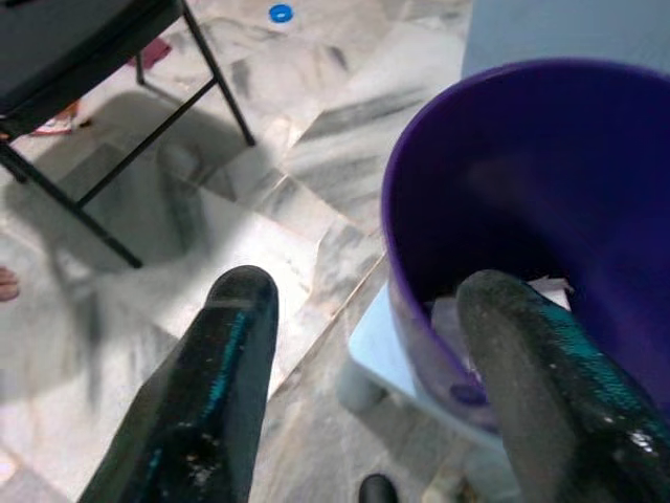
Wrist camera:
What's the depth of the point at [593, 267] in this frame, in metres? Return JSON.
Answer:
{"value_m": 0.440}
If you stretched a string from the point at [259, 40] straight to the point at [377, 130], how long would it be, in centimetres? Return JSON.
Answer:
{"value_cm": 50.0}
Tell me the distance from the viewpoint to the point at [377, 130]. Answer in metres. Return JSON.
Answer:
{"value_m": 1.061}
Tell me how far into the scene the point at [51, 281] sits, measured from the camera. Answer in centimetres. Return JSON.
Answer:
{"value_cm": 91.6}
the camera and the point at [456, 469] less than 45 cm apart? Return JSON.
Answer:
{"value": false}
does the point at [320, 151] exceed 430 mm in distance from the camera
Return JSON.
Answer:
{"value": true}
